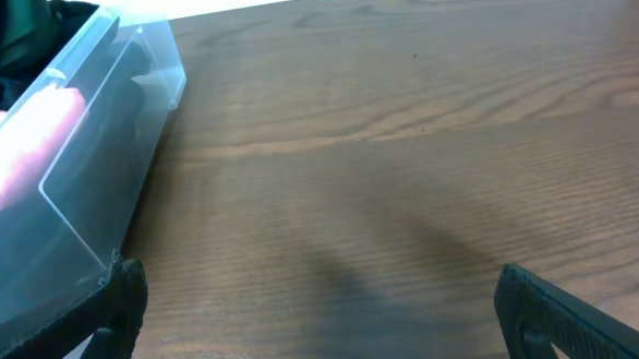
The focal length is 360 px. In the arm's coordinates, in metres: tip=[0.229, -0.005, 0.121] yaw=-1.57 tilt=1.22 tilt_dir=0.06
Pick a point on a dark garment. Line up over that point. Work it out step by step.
Dark garment: at (26, 26)
Where the gripper would land: below the picture
Offset right in the picture ~ -0.226 m
Offset up in the picture ~ 0.215 m
Picture right, in the arm's axes = (cos(yaw), sin(yaw)) = (cos(-1.57), sin(-1.57)) = (0.001, -1.000)
Picture up, in the arm's axes = (-sin(yaw), cos(yaw)) = (1.000, 0.001)
Move = offset right * picture right + offset up * picture up = -0.226 * (0.001, -1.000) + 0.215 * (1.000, 0.001) = (0.215, 0.226) m
New position = tip + move = (0.229, -0.005) + (0.215, 0.226) = (0.444, 0.221) m
Distance to move = sqrt(0.215**2 + 0.226**2) = 0.312 m
Lined up before moving (within 0.02 m)? 0.312 >= 0.02, so no
